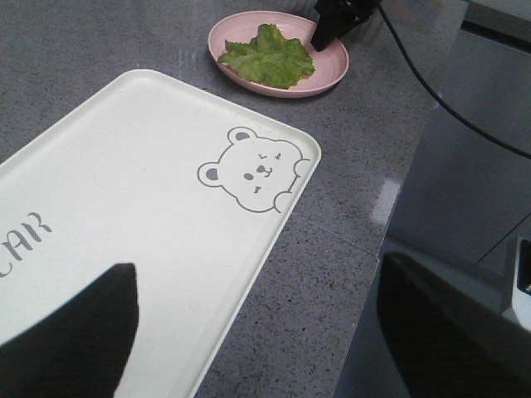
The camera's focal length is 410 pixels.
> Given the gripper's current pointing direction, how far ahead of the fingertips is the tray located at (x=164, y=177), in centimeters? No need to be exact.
29 centimeters
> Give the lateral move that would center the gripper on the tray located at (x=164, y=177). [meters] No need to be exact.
Left by 0.09 meters
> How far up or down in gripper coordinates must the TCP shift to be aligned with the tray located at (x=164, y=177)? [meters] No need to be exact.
Down by 0.08 meters
